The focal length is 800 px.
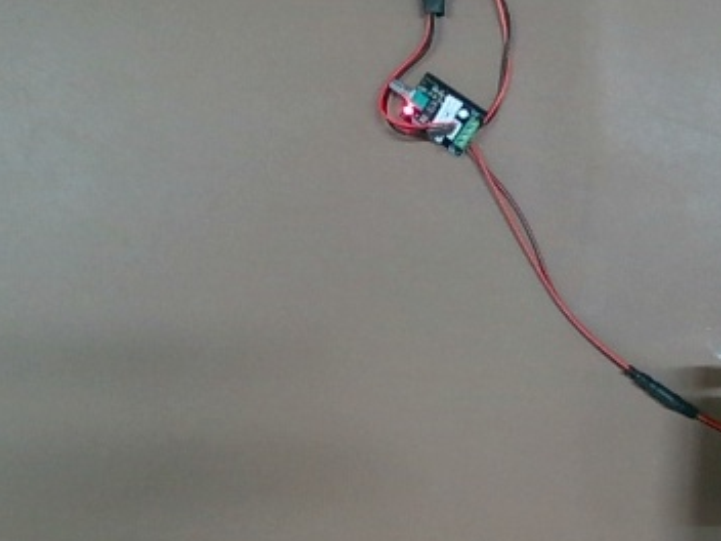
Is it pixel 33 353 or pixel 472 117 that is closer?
pixel 472 117

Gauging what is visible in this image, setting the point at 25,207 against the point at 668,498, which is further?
the point at 25,207

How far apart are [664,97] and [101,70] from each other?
38.1 centimetres

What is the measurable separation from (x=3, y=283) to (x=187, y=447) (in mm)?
170

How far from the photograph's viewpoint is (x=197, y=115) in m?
0.56

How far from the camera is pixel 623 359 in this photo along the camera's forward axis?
21.20 inches

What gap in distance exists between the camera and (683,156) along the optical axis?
0.53 meters

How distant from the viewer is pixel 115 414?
1.908ft

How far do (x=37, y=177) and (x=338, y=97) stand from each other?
0.700 ft

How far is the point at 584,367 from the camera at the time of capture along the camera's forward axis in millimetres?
542

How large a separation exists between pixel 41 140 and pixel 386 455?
12.59 inches

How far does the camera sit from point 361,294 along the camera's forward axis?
55.7 centimetres

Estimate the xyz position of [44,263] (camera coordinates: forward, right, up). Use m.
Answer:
(0.581, -0.217, 0.004)

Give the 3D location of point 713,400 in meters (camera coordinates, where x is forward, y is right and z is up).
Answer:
(0.533, 0.251, -0.092)

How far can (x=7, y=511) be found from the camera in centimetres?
59.4

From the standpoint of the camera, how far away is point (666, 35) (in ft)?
1.72

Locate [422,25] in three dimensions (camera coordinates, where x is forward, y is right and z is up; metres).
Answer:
(0.542, 0.043, 0.163)

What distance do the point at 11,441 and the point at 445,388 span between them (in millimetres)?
312

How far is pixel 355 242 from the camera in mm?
556

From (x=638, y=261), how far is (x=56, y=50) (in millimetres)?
419
